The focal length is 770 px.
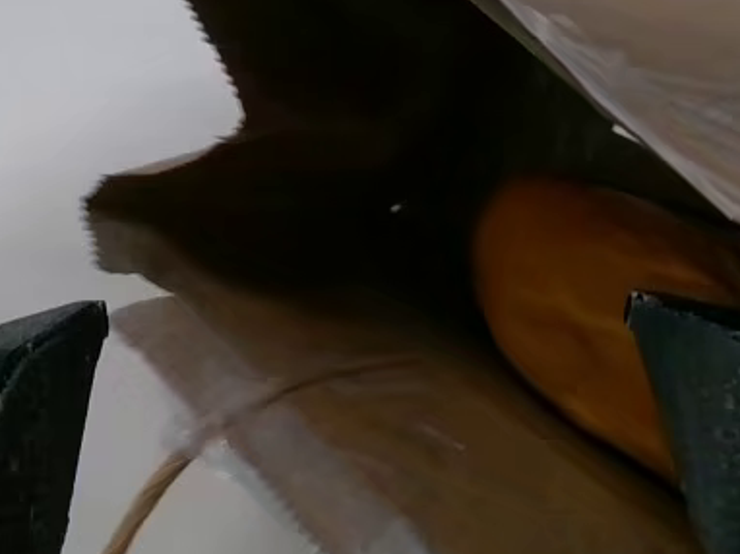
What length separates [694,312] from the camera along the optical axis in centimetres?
9.2

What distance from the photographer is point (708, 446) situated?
0.088 metres

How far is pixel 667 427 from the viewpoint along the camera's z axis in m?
0.099

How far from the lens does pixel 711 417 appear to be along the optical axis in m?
0.087

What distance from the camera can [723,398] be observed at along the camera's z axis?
85 millimetres

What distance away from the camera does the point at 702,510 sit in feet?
0.291

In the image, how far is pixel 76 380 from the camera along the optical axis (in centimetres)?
8.7

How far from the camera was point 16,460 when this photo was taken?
0.070 metres
